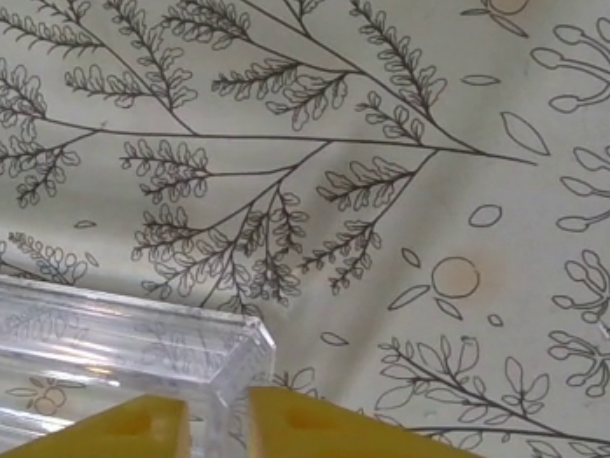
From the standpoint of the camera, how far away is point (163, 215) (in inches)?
5.63

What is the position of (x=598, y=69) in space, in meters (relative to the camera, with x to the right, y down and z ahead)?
(0.053, -0.029, 0.129)

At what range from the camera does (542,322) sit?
0.144 m

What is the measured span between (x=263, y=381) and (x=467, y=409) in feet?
0.140

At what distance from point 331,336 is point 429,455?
73mm

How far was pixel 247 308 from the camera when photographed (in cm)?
14.8

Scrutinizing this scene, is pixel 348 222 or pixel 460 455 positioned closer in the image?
pixel 460 455

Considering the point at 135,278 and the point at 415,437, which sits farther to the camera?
the point at 135,278

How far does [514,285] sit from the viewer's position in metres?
0.143

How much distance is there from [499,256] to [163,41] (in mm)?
79

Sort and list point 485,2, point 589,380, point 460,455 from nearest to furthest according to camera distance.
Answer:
point 460,455 < point 485,2 < point 589,380

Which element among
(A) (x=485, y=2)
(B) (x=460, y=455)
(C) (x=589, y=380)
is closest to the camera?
(B) (x=460, y=455)

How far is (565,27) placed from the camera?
0.128 metres

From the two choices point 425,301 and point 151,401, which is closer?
point 151,401

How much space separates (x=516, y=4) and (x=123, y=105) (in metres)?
0.078

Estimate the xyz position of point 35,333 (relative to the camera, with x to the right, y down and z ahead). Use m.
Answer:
(-0.061, 0.024, 0.151)

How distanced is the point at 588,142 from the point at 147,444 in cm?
9.9

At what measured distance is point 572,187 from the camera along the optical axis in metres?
0.136

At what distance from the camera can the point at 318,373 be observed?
5.94 inches

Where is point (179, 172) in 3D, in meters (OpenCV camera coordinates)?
(-0.026, -0.012, 0.140)

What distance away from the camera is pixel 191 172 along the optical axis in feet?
0.458

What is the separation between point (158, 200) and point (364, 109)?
1.83 inches

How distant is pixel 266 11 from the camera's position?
130 millimetres
